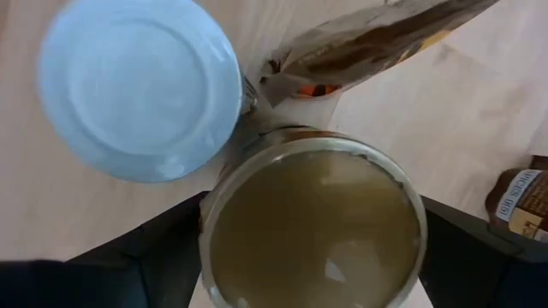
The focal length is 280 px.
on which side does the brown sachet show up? right
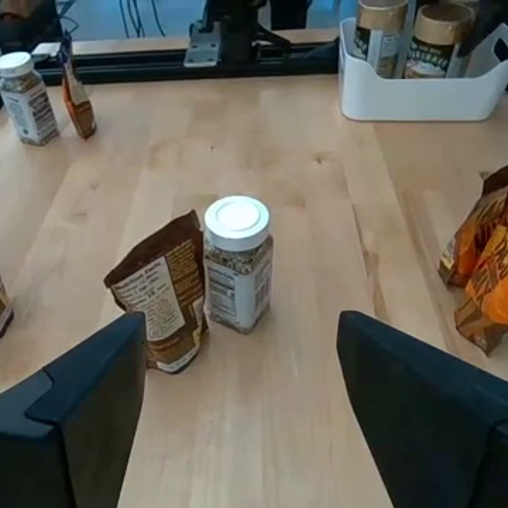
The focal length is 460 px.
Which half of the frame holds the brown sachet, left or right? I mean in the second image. left
